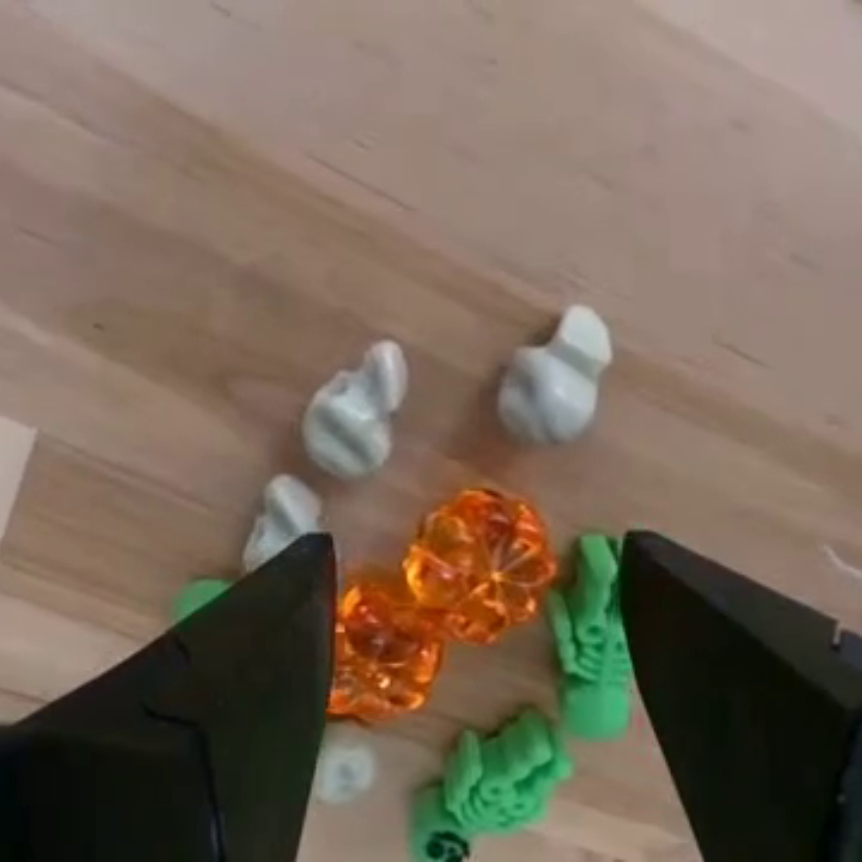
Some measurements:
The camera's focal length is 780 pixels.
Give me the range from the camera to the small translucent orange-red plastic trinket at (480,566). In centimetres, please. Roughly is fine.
11
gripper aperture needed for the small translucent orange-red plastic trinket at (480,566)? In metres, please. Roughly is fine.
0.02
